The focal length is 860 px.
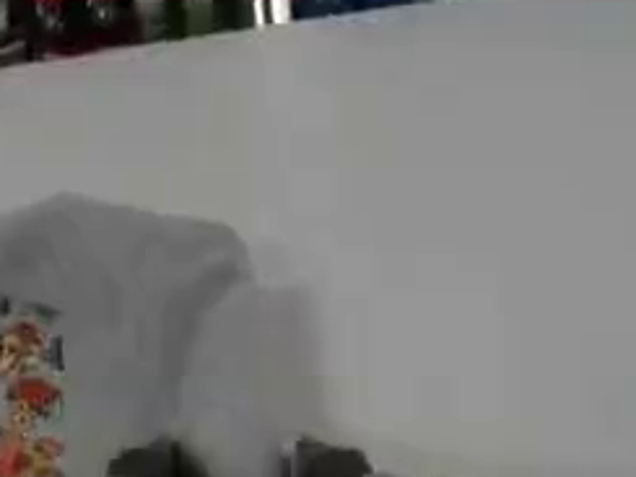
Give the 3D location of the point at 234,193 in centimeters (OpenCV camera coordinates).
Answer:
(-3.4, -1.8, 34.8)

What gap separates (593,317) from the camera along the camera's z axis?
0.274 meters

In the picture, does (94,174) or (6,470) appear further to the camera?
(94,174)

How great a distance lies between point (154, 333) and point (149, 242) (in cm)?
3.5

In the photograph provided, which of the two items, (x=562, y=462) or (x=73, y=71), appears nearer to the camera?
(x=562, y=462)

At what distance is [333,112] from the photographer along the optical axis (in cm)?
39.8

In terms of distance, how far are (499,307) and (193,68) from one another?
239mm

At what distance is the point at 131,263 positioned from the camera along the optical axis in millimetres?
269

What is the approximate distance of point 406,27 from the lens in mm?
475

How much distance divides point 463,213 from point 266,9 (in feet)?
2.828

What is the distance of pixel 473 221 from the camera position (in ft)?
1.057

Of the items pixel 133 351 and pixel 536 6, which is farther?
pixel 536 6

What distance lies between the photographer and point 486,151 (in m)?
0.363

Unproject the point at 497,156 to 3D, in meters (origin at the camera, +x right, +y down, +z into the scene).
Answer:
(0.071, -0.032, 0.358)

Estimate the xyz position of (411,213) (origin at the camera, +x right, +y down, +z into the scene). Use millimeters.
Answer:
(34, -9, 328)

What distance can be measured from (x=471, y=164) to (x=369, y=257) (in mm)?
73

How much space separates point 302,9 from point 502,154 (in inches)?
37.00

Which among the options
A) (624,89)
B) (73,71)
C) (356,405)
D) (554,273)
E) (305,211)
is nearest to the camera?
(356,405)

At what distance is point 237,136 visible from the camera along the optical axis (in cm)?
38.8

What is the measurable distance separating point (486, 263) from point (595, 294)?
36 mm

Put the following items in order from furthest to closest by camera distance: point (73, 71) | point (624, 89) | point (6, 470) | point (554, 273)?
point (73, 71) → point (624, 89) → point (554, 273) → point (6, 470)

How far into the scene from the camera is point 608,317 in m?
0.274

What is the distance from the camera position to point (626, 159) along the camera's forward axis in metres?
0.349
